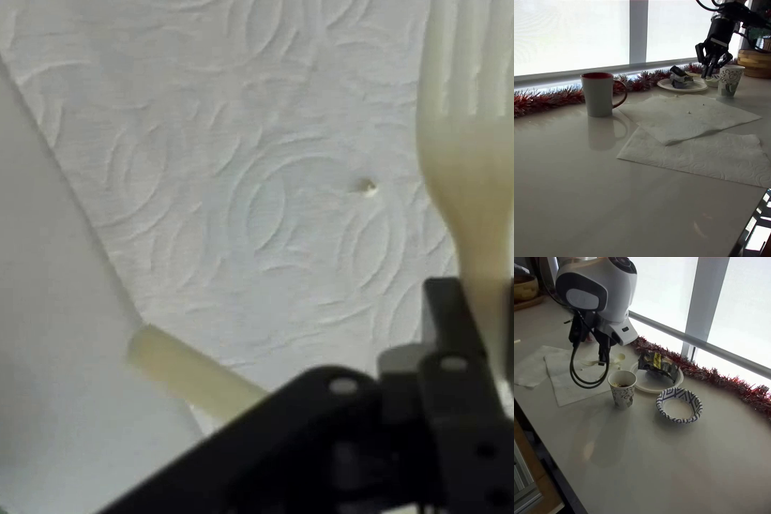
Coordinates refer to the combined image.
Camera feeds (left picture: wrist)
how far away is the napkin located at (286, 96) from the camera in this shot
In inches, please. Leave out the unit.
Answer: 9.5
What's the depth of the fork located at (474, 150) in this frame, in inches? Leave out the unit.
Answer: 6.5
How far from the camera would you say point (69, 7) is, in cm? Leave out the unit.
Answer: 22.8
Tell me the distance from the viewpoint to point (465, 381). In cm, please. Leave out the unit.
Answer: 12.1
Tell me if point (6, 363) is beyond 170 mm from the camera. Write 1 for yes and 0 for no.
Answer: 1
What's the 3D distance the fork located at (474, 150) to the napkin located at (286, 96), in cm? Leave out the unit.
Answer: 8.8
